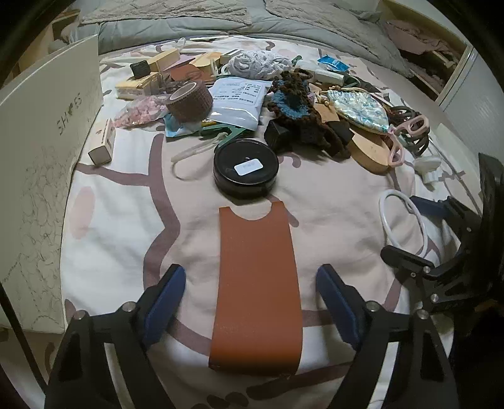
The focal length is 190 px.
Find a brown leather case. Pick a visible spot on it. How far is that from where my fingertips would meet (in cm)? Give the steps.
Where the fingertips would meet: at (250, 266), depth ≈ 13.1 cm
Brown leather case: at (258, 325), depth ≈ 8.5 cm
Forward = object depth - fingertip depth = 8.5 - 13.1 = -4.6 cm
Right of the fingertips ≈ 0.4 cm
Down from the fingertips ≈ 2.0 cm
Total distance = √(forward² + right² + down²) = √((-4.6)² + 0.4² + 2.0²) = 5.0 cm
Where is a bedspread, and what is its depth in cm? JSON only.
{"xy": [139, 215], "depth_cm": 11.7}
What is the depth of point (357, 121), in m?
0.174
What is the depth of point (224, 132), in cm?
15.9
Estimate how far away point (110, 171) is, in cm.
13.0
